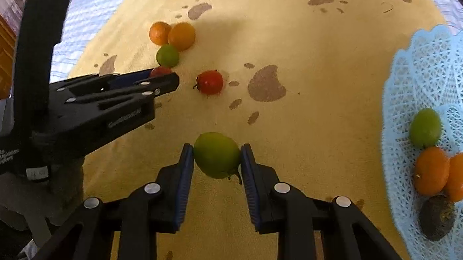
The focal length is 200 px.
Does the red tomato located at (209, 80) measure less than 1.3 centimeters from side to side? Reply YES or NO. NO
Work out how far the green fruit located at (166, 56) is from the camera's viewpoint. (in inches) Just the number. 9.3
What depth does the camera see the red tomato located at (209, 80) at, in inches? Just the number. 8.0
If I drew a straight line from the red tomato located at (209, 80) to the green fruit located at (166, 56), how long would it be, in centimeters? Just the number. 7.0
